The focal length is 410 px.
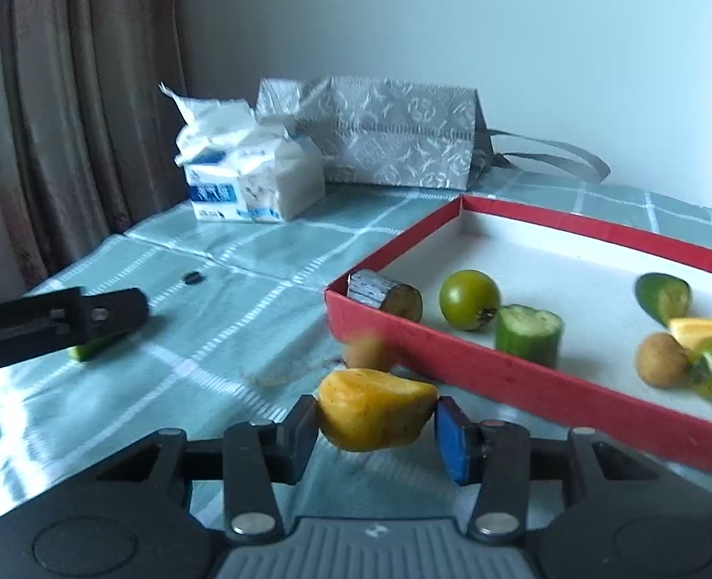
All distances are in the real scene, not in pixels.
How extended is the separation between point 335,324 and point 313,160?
0.264 metres

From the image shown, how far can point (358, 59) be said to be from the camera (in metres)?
0.727

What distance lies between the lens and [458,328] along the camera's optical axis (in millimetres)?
223

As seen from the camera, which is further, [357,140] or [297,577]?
[357,140]

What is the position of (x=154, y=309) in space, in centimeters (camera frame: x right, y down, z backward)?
(-15.6, 1.4, -29.5)

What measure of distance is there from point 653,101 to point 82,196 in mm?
1036

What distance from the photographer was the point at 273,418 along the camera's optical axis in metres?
0.193

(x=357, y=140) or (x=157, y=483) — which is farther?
(x=357, y=140)

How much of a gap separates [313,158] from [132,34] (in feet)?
2.267

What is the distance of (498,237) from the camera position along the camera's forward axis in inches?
12.99

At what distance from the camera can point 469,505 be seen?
0.142 meters

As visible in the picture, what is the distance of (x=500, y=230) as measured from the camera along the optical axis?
0.329 meters

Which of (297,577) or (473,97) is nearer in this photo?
(297,577)

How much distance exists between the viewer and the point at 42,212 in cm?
65.6

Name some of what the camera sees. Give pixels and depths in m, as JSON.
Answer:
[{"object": "yellow fruit chunk", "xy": [372, 413], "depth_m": 0.119}, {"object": "red box", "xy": [501, 378], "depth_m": 0.168}, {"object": "tabletop", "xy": [211, 306], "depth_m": 0.290}]

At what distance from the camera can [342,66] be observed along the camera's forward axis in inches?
29.58

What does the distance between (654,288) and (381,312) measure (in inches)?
6.85

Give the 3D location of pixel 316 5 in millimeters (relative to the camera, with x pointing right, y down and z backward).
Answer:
(-88, -582, -706)
